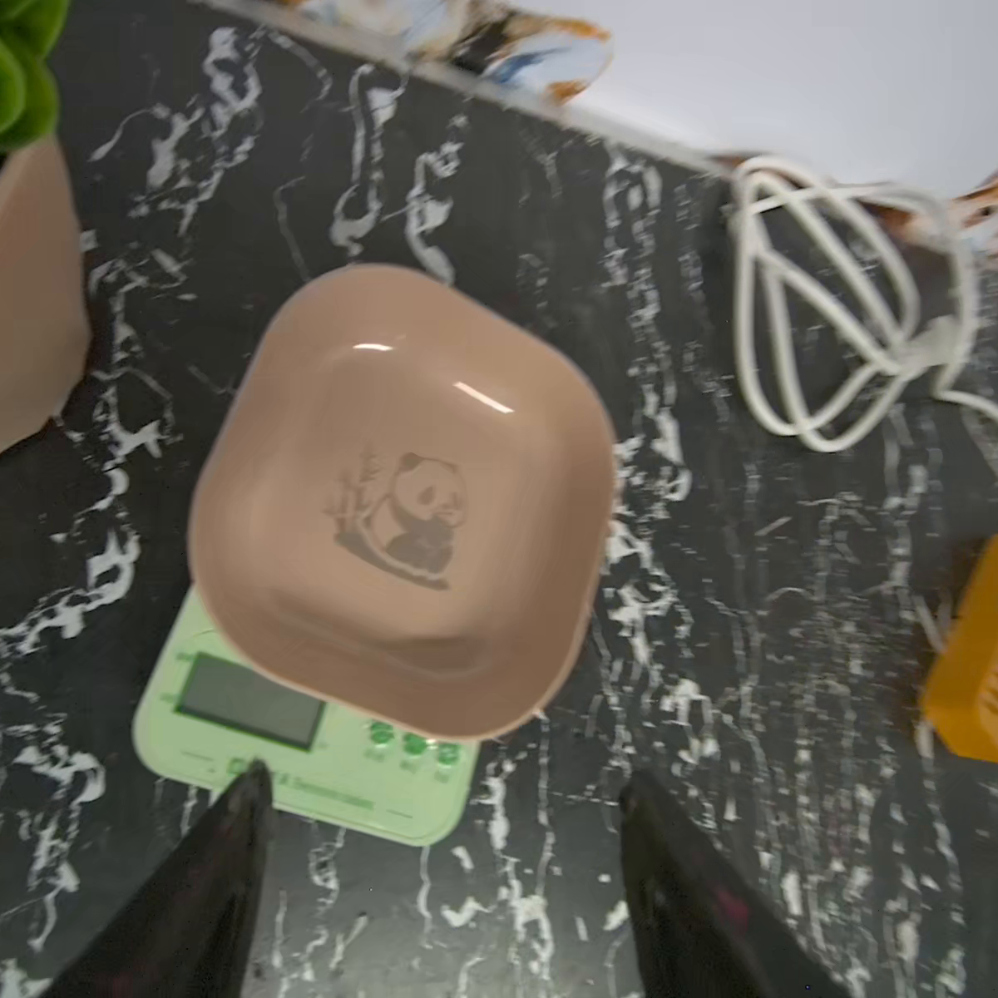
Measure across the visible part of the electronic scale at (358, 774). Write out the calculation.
Physical size ≈ 13.0 cm
Edges: (154, 670), (450, 831)
Size in the image = √((450 - 154)² + (831 - 670)²) = 337 px
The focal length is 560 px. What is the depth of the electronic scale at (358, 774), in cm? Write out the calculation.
Distance = focal length × physical size / size in the image = 560 × 13.0 / 337 = 21.6 cm
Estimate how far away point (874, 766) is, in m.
0.34
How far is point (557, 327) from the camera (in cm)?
31.4
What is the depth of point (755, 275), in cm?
36.6
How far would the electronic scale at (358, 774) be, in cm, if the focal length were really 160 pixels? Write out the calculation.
Distance = focal length × physical size / size in the image = 160 × 13.0 / 337 = 6.2 cm
